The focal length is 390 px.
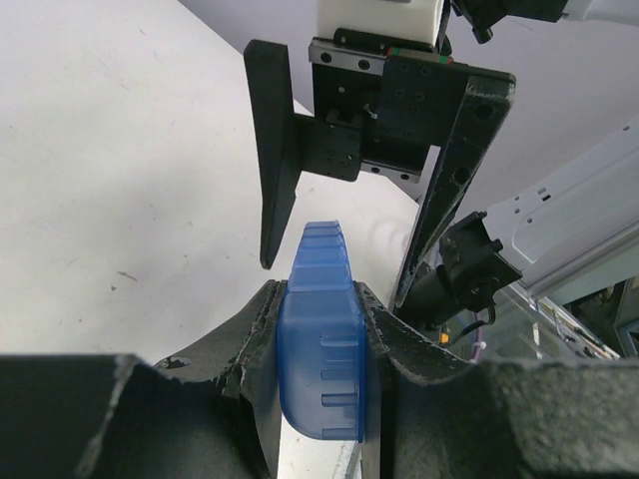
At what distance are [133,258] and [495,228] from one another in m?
0.356

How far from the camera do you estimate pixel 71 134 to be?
373 millimetres

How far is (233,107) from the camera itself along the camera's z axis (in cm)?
56.6

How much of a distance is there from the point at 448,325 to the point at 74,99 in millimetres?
518

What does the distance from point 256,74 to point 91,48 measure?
39.8 centimetres

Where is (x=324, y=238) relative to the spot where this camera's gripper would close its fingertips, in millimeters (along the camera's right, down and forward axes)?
(2, -21, 49)

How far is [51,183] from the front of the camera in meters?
0.329

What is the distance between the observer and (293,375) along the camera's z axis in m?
0.101

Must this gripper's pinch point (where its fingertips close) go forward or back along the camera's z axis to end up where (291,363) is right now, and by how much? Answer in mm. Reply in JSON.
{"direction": "back", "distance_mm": 49}

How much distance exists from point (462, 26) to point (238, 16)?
0.384 metres

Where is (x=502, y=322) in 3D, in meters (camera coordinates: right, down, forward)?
(0.307, 0.134, 0.655)

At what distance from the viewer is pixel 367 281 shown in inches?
19.49

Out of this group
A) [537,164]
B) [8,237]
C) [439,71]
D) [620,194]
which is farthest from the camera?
[537,164]

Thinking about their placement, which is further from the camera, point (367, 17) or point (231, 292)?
point (231, 292)

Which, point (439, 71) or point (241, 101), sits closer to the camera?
point (439, 71)

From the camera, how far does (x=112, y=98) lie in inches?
17.17

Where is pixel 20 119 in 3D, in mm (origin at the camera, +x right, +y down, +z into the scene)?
(-271, -113, 351)

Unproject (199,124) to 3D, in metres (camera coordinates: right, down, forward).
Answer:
(-0.153, -0.151, 0.495)

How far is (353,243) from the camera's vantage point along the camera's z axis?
528mm

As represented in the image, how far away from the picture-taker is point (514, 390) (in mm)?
32

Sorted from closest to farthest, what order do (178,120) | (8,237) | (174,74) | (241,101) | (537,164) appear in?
(8,237), (178,120), (174,74), (241,101), (537,164)

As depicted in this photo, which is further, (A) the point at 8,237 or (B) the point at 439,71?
(A) the point at 8,237

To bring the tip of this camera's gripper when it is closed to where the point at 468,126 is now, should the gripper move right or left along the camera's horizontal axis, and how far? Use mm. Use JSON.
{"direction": "right", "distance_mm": 69}

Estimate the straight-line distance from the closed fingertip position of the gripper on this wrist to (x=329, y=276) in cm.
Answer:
1.4

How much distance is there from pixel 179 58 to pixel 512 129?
1.777 feet

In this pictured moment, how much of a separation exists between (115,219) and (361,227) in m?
0.328

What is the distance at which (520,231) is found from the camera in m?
0.396
